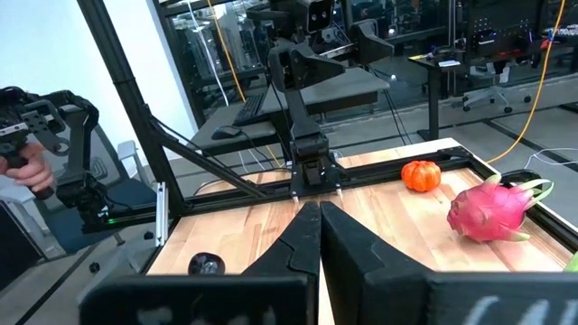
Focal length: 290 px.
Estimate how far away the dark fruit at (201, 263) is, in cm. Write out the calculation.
True size ≈ 5.9 cm
Opposite edges: (189, 263), (224, 263)
Size in pixels = 224 - 189 = 35 px
Distance = focal length × true size / size in pixels = 290 × 5.9 / 35 = 48.9 cm
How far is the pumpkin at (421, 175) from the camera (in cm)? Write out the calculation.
True size ≈ 6.7 cm
Opposite edges: (421, 161), (421, 191)
Size in pixels = 191 - 161 = 30 px
Distance = focal length × true size / size in pixels = 290 × 6.7 / 30 = 64.8 cm
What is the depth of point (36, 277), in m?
2.031
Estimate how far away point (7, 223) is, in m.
2.045
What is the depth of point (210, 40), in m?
3.404
